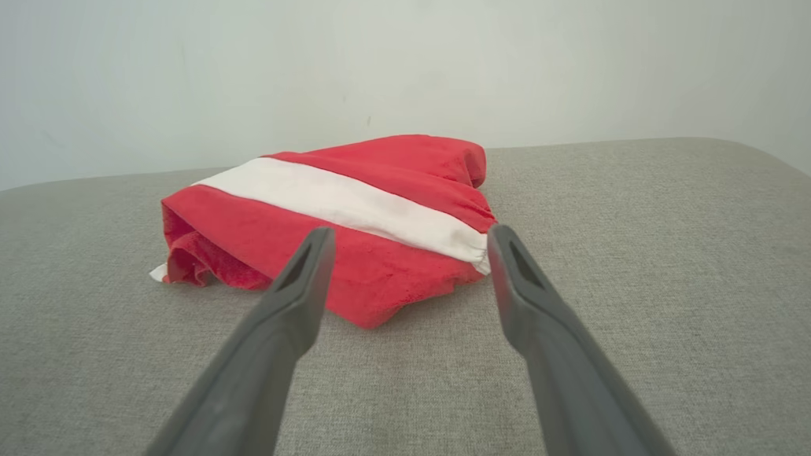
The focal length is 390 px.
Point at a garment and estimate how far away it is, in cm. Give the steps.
Pixel: (387, 189)
Endpoints: (167, 263), (493, 216)
Size in the image = sqrt((493 - 167)**2 + (263 - 216)**2) = 329 px
Physical size ~ 20.6 cm
Depth = focal length * physical size / size in the image = 390 * 20.6 / 329 = 24.4 cm
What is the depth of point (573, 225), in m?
0.298
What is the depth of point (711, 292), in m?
0.231
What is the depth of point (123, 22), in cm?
59.0
